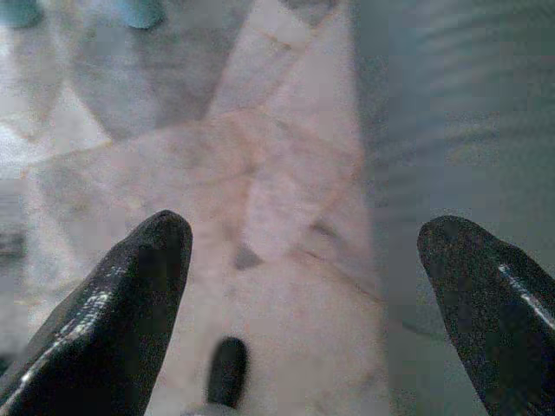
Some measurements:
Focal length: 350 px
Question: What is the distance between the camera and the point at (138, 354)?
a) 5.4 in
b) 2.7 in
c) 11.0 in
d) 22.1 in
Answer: b)

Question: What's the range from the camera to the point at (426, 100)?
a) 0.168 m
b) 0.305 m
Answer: b)

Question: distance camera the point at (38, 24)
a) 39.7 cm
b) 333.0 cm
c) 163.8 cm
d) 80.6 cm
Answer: d)

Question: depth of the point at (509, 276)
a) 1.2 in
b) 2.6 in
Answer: b)

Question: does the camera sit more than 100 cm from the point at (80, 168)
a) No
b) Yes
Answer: a)

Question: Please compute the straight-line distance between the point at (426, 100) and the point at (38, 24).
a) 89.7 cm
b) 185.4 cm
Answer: a)

